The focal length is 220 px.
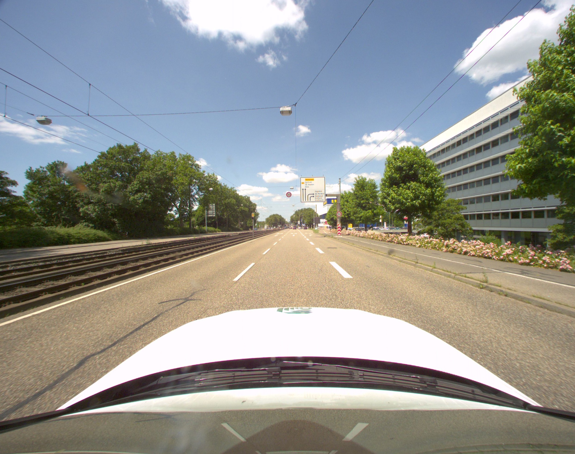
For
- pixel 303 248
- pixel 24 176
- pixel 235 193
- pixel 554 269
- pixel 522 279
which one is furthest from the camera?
pixel 235 193

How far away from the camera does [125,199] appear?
28198 millimetres

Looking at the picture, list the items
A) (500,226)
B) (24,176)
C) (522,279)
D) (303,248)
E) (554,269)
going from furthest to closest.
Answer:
1. (500,226)
2. (24,176)
3. (303,248)
4. (554,269)
5. (522,279)

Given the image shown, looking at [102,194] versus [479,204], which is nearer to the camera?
[102,194]

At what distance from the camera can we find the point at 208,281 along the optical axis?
20.4 ft

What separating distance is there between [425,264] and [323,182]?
23155 millimetres

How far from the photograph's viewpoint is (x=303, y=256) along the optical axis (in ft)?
37.5

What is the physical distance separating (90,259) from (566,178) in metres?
19.7

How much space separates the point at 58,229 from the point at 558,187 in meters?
40.1

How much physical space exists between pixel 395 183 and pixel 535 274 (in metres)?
12.1

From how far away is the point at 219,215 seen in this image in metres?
74.9

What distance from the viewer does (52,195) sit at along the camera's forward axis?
25.0 m

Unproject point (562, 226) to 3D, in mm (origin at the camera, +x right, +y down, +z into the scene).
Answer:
(21357, 32, 16931)

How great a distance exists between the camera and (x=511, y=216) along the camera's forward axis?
37.9 metres

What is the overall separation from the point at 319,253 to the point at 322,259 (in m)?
2.19

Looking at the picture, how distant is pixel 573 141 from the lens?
5824mm

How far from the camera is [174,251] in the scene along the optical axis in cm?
1501

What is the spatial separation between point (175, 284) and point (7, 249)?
21.5 m

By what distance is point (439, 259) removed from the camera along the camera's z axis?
9.09 m

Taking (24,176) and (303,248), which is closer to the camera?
(303,248)

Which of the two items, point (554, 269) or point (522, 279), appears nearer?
point (522, 279)

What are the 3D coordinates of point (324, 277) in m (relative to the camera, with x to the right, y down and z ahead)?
(1.02, 1.56, 6.58)

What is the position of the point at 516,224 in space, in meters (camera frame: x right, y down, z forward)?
(38.75, -0.19, 36.99)
